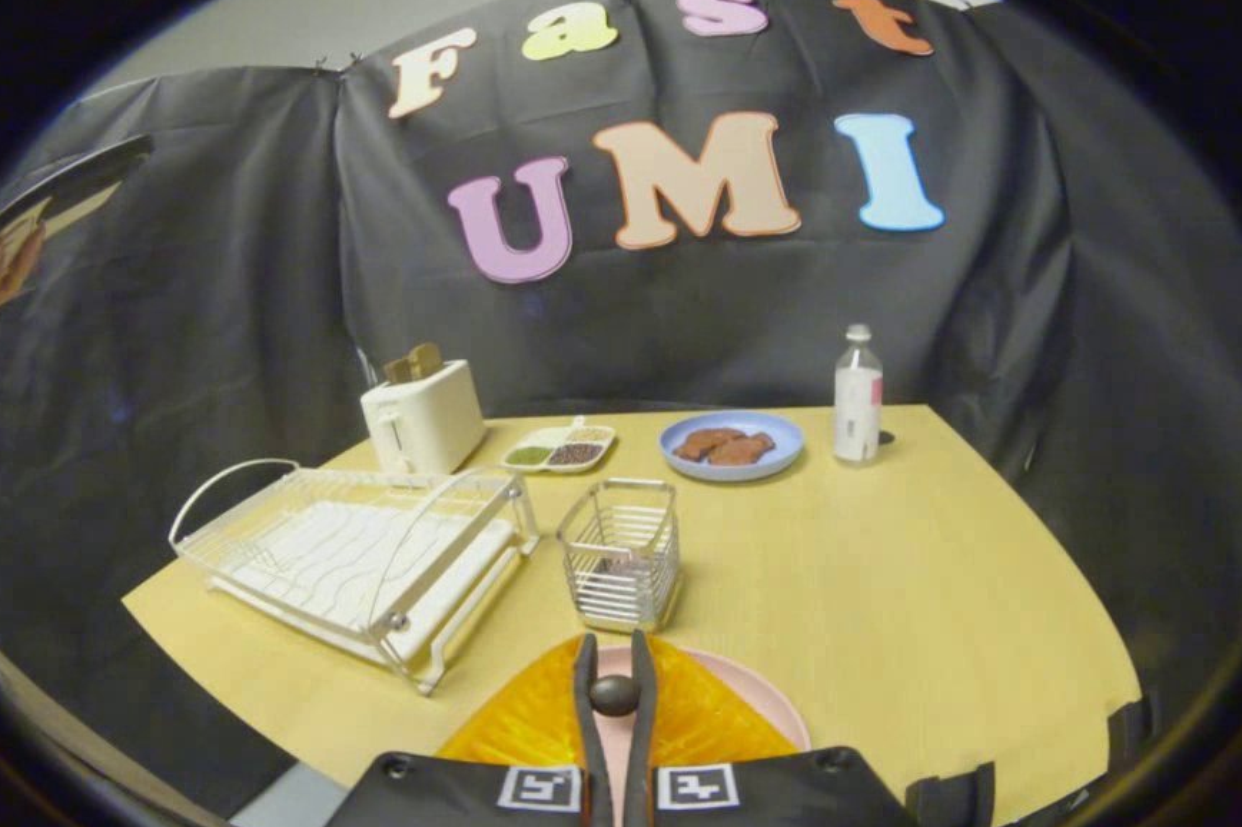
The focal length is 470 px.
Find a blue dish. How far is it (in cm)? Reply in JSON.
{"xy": [726, 419], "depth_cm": 72.7}
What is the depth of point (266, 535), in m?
0.579
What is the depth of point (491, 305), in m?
0.932
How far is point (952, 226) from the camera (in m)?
0.593
